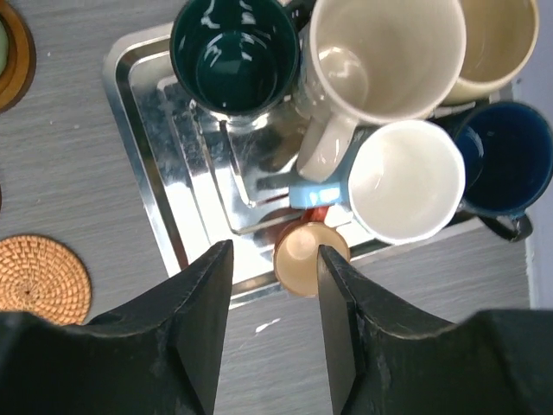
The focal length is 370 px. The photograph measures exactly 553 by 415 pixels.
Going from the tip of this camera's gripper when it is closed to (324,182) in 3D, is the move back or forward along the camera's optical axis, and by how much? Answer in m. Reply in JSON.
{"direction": "forward", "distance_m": 0.109}

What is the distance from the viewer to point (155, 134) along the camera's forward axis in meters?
0.338

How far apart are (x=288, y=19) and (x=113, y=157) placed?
0.197 meters

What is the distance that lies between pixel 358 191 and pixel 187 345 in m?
0.193

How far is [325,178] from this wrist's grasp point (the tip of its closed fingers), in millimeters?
109

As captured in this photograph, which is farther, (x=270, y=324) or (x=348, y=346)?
(x=270, y=324)

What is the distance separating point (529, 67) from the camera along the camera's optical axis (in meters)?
0.363

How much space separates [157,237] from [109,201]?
56 millimetres

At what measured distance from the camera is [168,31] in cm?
32.2

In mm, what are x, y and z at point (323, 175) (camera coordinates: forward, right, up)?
(242, 31, 20)

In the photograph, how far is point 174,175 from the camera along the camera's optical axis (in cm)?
34.4

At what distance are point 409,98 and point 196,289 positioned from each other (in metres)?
0.209

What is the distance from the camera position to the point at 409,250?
37.9cm

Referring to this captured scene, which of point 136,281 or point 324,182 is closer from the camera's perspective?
point 324,182

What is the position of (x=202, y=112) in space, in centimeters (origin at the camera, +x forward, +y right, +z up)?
(34.0, -6.7, 8.6)

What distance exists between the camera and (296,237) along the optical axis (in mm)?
306

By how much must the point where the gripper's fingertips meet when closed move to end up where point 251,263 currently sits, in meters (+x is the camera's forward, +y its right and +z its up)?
(0.213, -0.022, -0.037)

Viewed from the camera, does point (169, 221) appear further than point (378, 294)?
Yes

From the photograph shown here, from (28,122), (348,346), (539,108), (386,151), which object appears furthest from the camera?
(539,108)

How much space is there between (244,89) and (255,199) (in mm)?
100

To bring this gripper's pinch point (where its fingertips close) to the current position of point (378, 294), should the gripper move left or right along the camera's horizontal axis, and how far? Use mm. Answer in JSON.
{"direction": "right", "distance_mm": 27}

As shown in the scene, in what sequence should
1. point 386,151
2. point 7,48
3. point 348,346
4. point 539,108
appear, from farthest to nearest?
point 539,108
point 7,48
point 386,151
point 348,346

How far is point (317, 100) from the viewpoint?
0.804ft

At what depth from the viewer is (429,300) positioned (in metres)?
0.388

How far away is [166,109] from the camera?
1.105 ft

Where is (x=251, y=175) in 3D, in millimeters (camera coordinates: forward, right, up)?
(352, -24, 30)

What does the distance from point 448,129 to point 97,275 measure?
33.0 centimetres
